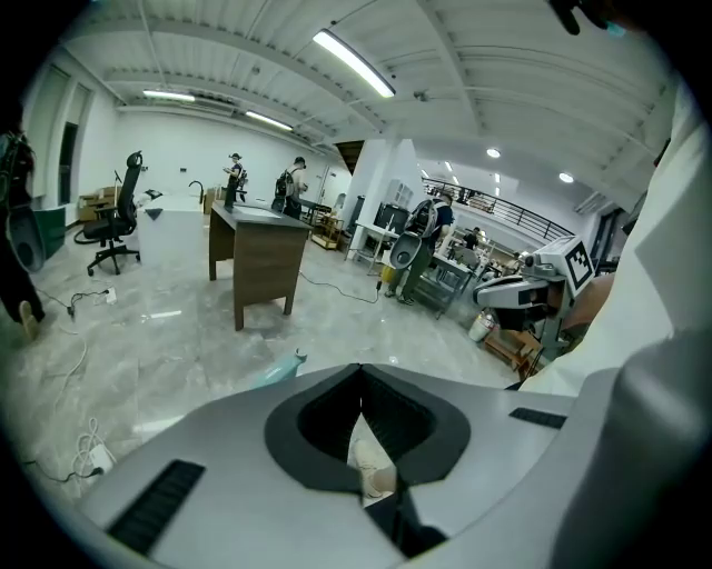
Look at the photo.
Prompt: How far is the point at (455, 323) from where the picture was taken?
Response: 224.4 cm

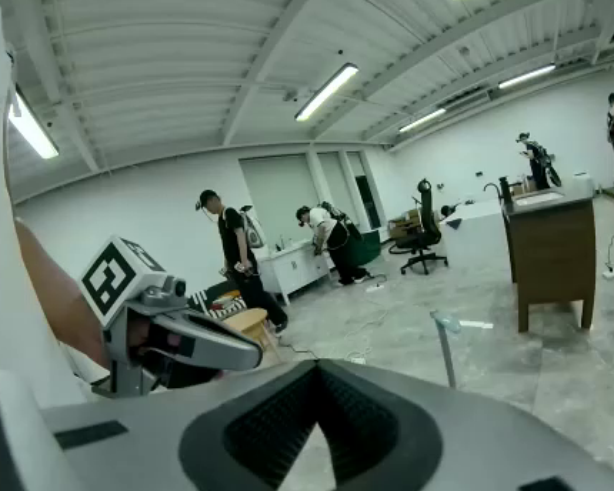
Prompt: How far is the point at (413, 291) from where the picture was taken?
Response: 211.0 cm

